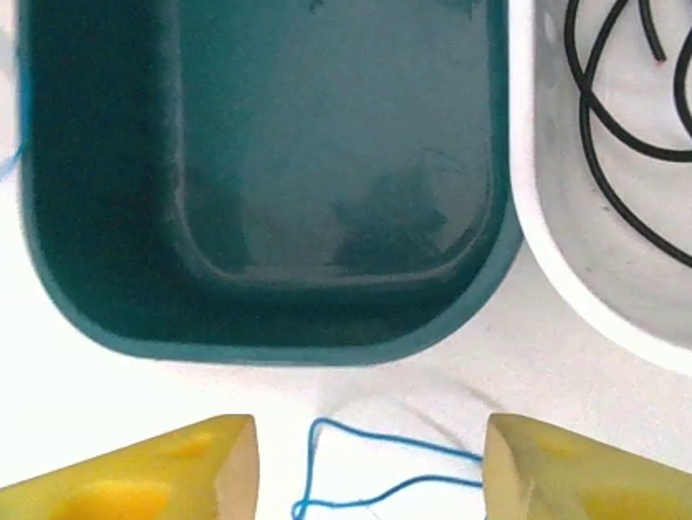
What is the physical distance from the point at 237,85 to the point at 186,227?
0.061m

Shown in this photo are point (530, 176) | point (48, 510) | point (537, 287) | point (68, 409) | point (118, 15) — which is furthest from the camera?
point (68, 409)

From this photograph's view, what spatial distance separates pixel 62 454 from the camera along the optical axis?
0.981 feet

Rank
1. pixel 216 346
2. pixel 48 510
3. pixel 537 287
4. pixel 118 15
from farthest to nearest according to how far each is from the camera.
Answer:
1. pixel 118 15
2. pixel 537 287
3. pixel 216 346
4. pixel 48 510

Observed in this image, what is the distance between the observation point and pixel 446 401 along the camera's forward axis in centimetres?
23.2

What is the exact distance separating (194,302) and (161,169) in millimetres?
58

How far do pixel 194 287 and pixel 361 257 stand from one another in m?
0.068

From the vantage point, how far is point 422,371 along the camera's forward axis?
234 millimetres

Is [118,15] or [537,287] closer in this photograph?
[537,287]

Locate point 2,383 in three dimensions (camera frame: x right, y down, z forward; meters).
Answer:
(-0.161, 0.057, 0.312)

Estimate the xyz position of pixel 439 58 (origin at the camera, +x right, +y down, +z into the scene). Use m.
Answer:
(0.033, -0.070, 0.223)

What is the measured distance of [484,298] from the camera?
160 millimetres

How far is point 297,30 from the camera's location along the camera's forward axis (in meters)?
0.244

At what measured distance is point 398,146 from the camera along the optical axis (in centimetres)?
23.0

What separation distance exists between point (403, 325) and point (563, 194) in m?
0.065

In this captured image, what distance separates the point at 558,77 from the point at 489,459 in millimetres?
140

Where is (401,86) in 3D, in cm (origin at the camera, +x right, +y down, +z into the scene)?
(2.0, -6.2, 22.9)

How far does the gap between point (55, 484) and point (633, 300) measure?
181 millimetres

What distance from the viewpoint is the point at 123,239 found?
9.55 inches

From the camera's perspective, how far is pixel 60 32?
0.729 ft

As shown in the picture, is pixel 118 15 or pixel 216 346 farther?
pixel 118 15

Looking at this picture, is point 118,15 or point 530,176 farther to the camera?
point 118,15

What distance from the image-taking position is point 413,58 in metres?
0.227
